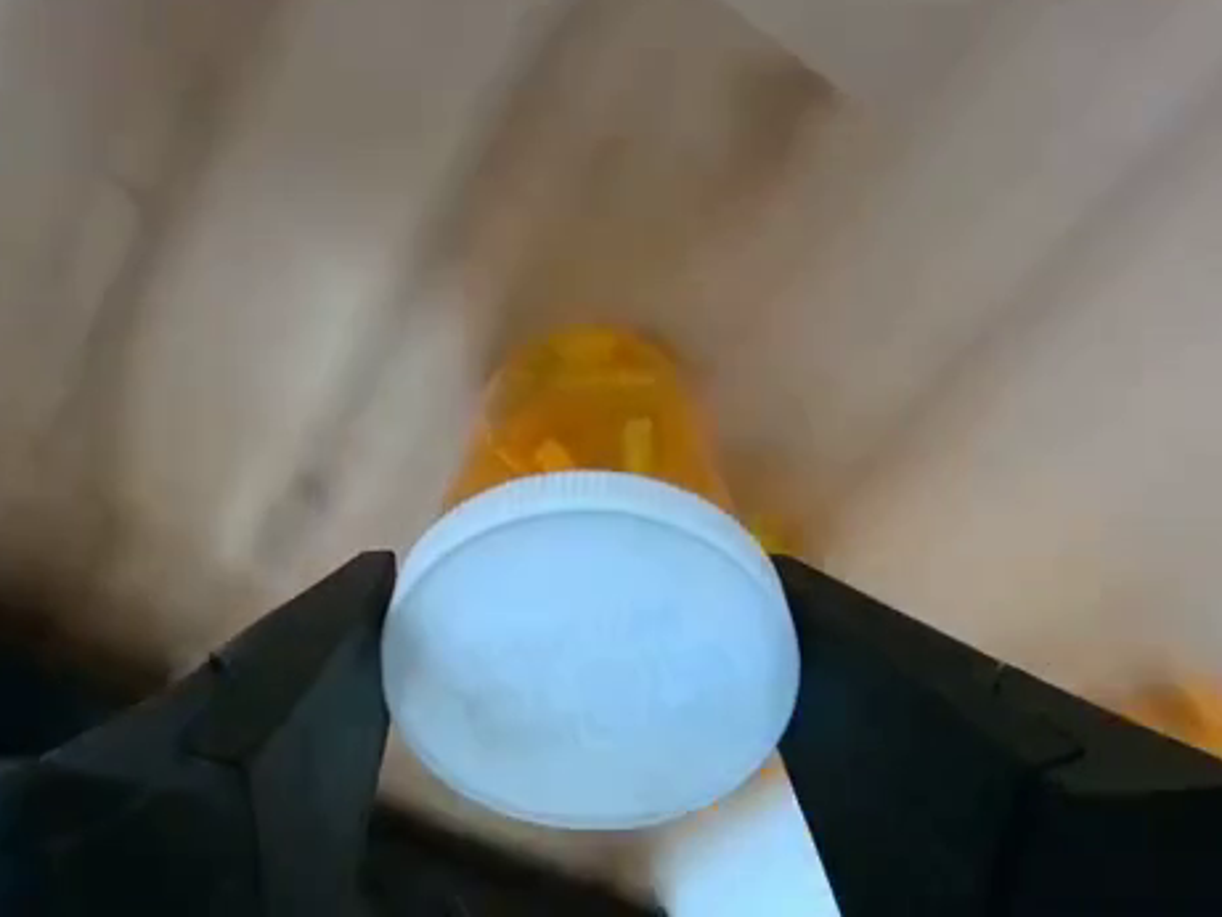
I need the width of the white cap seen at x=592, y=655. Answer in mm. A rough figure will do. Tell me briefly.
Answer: Approximately 43 mm.
